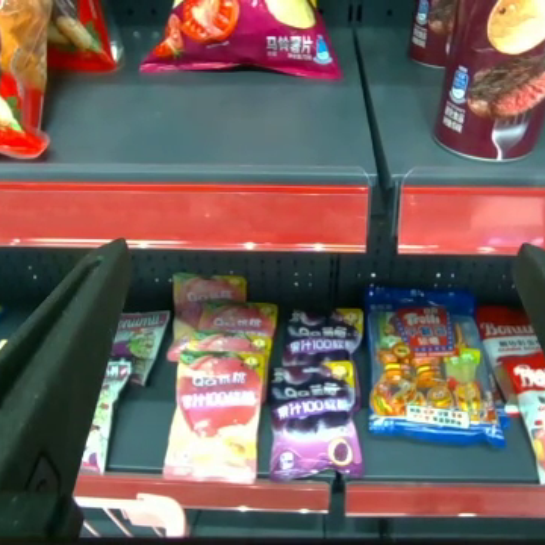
<question>Hey, how wide's the sachets in millimetres? Roughly is fine. Digits only.</question>
<answer>151</answer>
